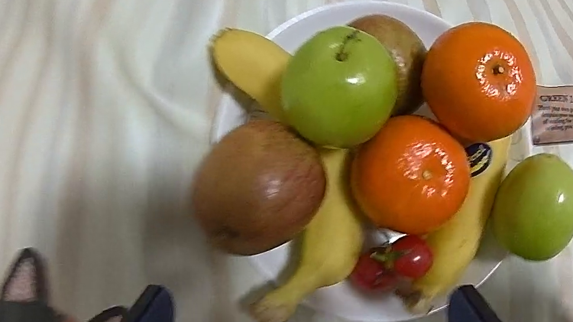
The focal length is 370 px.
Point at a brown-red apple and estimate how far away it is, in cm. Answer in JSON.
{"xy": [259, 189], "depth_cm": 16.0}
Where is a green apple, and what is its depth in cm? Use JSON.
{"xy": [339, 85], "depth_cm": 14.9}
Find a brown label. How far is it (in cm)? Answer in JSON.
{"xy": [570, 116], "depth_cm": 22.2}
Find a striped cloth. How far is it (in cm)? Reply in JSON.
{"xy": [70, 91], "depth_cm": 18.2}
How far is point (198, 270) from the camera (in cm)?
18.8
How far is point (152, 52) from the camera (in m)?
0.199
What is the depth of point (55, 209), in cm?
17.3
